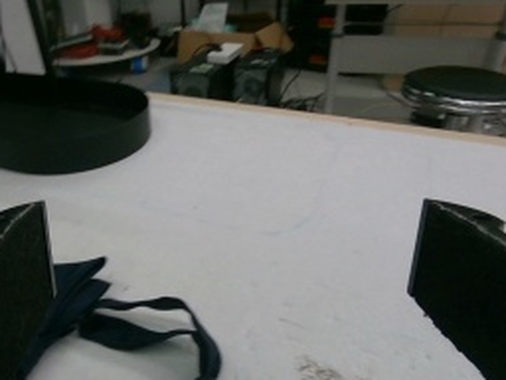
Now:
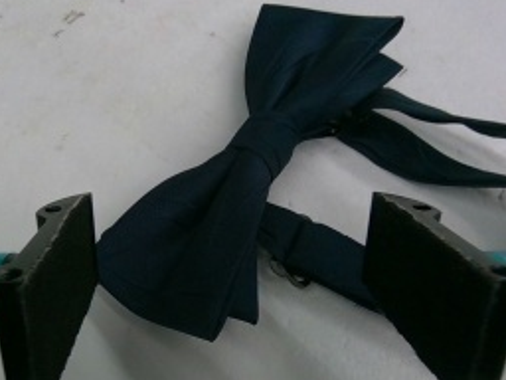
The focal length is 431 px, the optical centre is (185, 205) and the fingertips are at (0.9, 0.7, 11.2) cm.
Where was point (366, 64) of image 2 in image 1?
[82, 286]
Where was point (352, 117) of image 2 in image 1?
[84, 320]
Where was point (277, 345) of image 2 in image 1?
out of view
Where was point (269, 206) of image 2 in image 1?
out of view
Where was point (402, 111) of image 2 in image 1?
[108, 308]
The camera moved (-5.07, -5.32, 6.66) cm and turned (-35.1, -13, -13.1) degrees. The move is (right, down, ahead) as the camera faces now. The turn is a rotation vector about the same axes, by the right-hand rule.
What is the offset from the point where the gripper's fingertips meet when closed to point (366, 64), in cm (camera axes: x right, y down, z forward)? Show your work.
In image 1: (82, 286)
Lens distortion: small
Corrected for the turn = (82, 286) rotated by (35.1, 13, 13.1) degrees = (195, -5)
Disparity in x = 195 - 366 = -171 px
Pixels from centre = 195 - 185 = 10 px
Depth = (focal length * move right - pixels from centre * move ahead) / disparity = (431 * (-5.07) - 10 * 6.66) / (-171) = (-2185.17 - 66.6) / (-171) = -2251.77 / (-171) = 13.2 cm
Right of the camera = (x - centre x) * depth / focal length = (366 - 185) * 13.2 / 431 = 5.5 cm
Down from the camera = (y - centre y) * depth / focal length = (64 - 205) * 13.2 / 431 = -4.3 cm
From the fingertips = (right, down, depth) - fingertips = (5.5, -4.3, 13.2) - (0.9, 0.7, 11.2) = (4.6, -5.0, 2.0) cm
Between the fingers? no
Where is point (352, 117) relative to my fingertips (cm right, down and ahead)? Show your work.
In image 1: (84, 320)
Lens distortion: small
Corrected for the turn = (84, 320) rotated by (35.1, 13, 13.1) degrees = (192, 33)
Disparity in x = 192 - 352 = -160 px
Pixels from centre = 192 - 185 = 7 px
Depth = (focal length * move right - pixels from centre * move ahead) / disparity = (431 * (-5.07) - 7 * 6.66) / (-160) = (-2185.17 - 46.62) / (-160) = -2231.79 / (-160) = 13.9 cm
Right of the camera = (x - centre x) * depth / focal length = (352 - 185) * 13.9 / 431 = 5.4 cm
Down from the camera = (y - centre y) * depth / focal length = (117 - 205) * 13.9 / 431 = -2.8 cm
From the fingertips = (right, down, depth) - fingertips = (5.4, -2.8, 13.9) - (0.9, 0.7, 11.2) = (4.5, -3.5, 2.7) cm
Between the fingers? no
